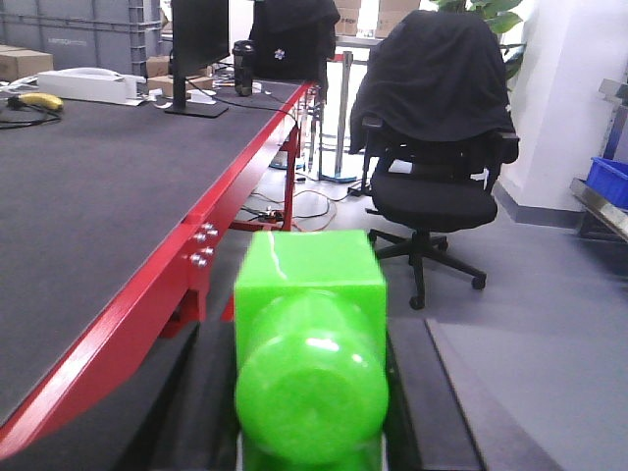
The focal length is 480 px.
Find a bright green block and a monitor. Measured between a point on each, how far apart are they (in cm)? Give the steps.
Bright green block: pixel (312, 388), depth ≈ 8.1 cm
Monitor: pixel (188, 56), depth ≈ 137.3 cm
Gap across the image ≈ 56.5 cm
Depth gap = 137.3 - 8.1 = 129.2 cm
Distance = sqrt(gap across the image^2 + depth gap^2) = sqrt(56.5^2 + 129.2^2) = 141.0 cm
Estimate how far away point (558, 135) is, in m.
2.53
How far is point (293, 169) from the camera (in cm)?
209.9
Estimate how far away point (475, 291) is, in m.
2.06
